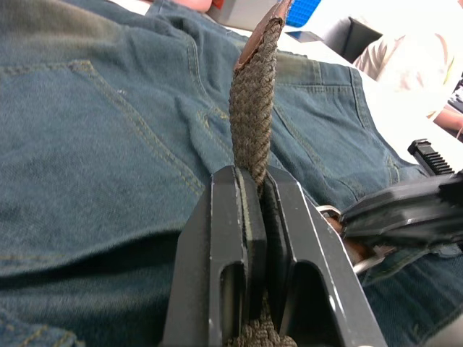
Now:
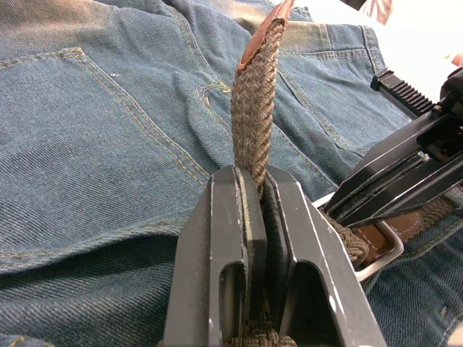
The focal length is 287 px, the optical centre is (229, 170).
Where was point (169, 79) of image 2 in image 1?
[172, 102]
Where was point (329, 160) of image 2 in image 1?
[316, 186]
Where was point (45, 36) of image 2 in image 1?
[57, 46]
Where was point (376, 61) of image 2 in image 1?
[359, 99]
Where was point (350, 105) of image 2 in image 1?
[334, 139]
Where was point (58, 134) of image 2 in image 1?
[70, 142]
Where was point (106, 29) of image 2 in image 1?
[117, 46]
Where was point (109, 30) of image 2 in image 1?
[119, 48]
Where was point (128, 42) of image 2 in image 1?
[135, 61]
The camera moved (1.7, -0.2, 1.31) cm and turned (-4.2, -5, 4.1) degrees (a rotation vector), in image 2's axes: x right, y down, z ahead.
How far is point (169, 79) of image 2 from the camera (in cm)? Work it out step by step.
In image 1: (172, 102)
Lens distortion: small
With the camera's turn undone = (172, 102) rotated by (4.2, 5, -4.1) degrees = (191, 84)
Parallax in x = 191 - 169 = 22 px
Pixels from centre = 191 - 229 = -38 px
Depth = (focal length * move right - pixels from centre * move ahead) / parallax = (287 * 1.7 - (-38) * 1.31) / 22 = (487.9 - (-49.78)) / 22 = 537.68 / 22 = 24.4 cm
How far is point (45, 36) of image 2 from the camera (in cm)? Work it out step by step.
In image 1: (57, 46)
Lens distortion: small
With the camera's turn undone = (57, 46) rotated by (4.2, 5, -4.1) degrees = (76, 39)
Parallax in x = 76 - 45 = 31 px
Pixels from centre = 76 - 229 = -153 px
Depth = (focal length * move right - pixels from centre * move ahead) / parallax = (287 * 1.7 - (-153) * 1.31) / 31 = (487.9 - (-200.43)) / 31 = 688.33 / 31 = 22.2 cm
